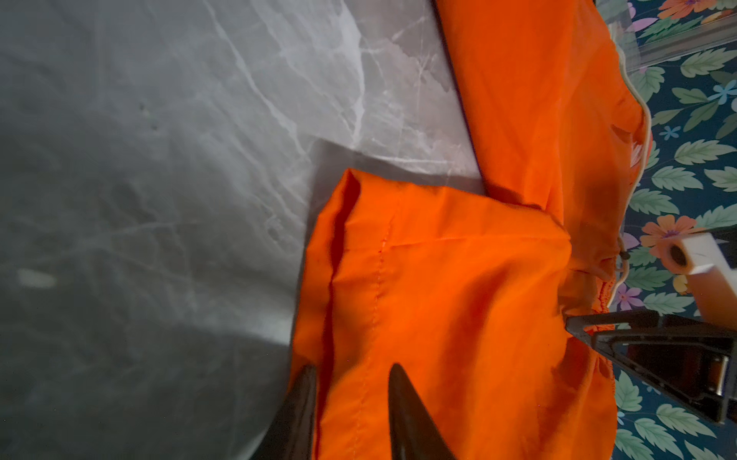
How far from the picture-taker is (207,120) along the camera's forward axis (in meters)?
0.073

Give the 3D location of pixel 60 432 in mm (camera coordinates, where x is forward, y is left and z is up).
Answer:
(59, 68, -43)

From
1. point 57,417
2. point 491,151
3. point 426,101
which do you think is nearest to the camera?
point 57,417

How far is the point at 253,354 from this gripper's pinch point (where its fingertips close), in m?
0.036

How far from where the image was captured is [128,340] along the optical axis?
6.5 cm

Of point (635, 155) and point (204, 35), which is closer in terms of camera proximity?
point (204, 35)

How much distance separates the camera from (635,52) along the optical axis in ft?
1.593

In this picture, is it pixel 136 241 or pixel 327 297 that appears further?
pixel 327 297

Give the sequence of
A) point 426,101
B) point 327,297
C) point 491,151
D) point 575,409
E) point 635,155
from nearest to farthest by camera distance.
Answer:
point 327,297
point 426,101
point 491,151
point 575,409
point 635,155

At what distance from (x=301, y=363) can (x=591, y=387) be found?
1.233 feet

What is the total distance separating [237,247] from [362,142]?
0.062 meters

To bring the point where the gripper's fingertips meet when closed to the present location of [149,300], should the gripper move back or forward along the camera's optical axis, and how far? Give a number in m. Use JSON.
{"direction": "back", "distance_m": 0.027}

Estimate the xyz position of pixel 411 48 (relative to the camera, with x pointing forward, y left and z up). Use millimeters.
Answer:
(121, -27, 81)

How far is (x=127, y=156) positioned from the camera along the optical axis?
6.3 cm

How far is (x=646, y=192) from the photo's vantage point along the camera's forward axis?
0.568 m

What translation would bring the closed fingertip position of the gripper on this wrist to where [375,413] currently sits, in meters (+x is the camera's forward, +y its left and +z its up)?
(0.019, -0.011, -0.023)

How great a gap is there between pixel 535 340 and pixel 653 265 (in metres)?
0.594

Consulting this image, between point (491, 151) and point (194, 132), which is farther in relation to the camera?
point (491, 151)

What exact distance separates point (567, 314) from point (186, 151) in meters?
0.365

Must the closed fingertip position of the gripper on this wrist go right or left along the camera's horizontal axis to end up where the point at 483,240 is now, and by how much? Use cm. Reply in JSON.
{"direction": "right", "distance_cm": 7.1}

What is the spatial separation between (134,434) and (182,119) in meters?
0.079

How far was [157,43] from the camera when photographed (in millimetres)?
66

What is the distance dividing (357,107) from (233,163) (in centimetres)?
5.4

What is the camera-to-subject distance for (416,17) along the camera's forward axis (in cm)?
12.2

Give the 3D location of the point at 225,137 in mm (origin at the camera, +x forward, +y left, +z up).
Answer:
(76, 38, 26)

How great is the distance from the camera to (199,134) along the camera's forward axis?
0.072 m

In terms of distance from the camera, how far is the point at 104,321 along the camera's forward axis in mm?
62
